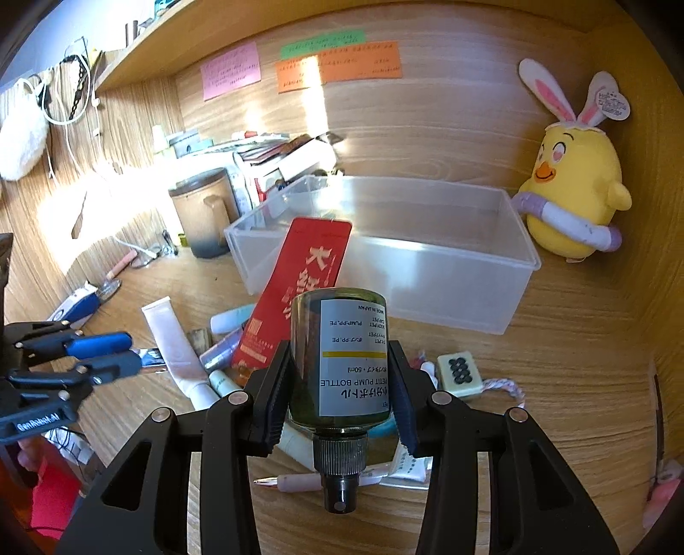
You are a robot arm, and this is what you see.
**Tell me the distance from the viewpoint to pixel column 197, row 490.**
11.3 centimetres

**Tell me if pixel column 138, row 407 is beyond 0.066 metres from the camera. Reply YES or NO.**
YES

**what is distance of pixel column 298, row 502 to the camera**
11.1 centimetres

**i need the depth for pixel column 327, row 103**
35.9 centimetres

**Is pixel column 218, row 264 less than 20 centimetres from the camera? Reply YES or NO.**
NO

